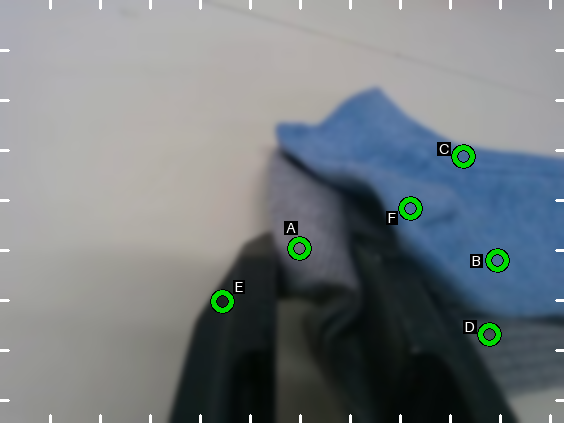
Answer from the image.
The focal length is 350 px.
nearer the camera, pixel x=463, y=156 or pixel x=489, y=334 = pixel x=489, y=334
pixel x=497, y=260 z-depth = 11 centimeters
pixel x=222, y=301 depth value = 7 centimeters
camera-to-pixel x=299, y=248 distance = 8 centimeters
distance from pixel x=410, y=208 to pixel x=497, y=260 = 4 centimeters
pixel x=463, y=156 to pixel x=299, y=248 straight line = 8 centimeters
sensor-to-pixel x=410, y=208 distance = 9 centimeters
